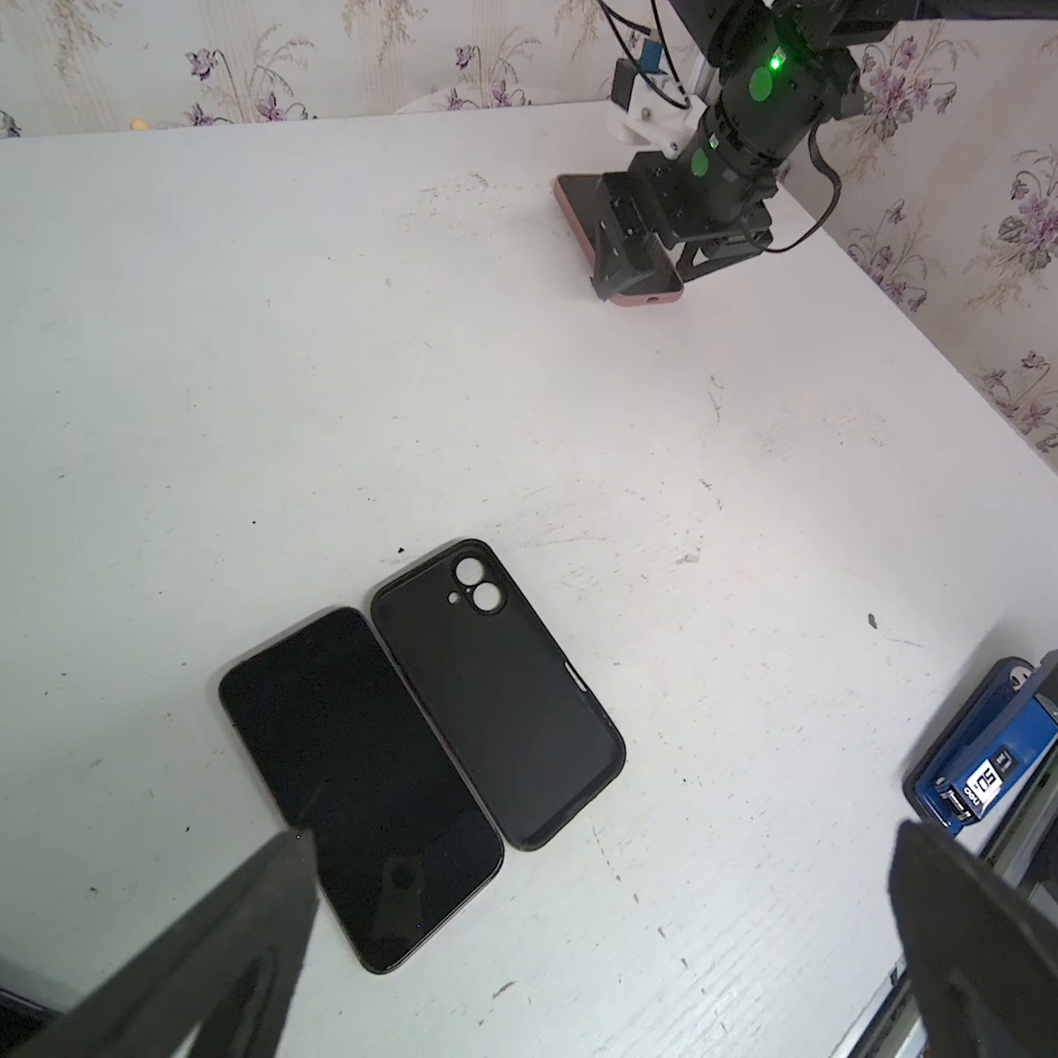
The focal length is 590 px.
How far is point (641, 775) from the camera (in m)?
0.325
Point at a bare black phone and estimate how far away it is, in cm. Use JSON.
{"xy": [362, 778], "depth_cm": 28.2}
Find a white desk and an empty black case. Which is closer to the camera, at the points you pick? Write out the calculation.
White desk: at (142, 368), depth: about 35.4 cm
Empty black case: at (499, 698), depth: about 31.8 cm
Depths: 31.8 < 35.4
Closer: empty black case
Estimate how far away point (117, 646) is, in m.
0.283
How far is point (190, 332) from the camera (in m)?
0.376
